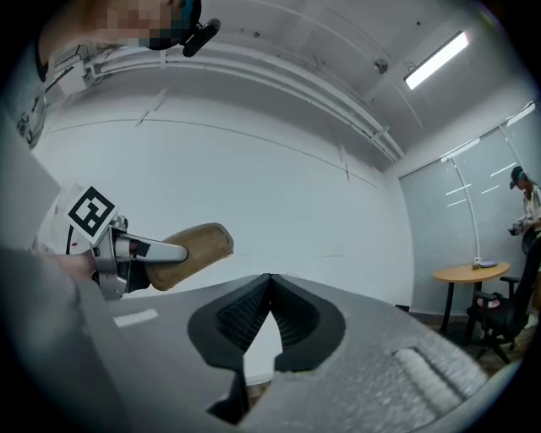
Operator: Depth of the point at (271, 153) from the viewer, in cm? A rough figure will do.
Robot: About 111 cm.
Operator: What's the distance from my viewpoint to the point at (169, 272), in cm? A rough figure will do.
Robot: Approximately 15 cm.
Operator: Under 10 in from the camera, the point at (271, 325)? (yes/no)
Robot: no
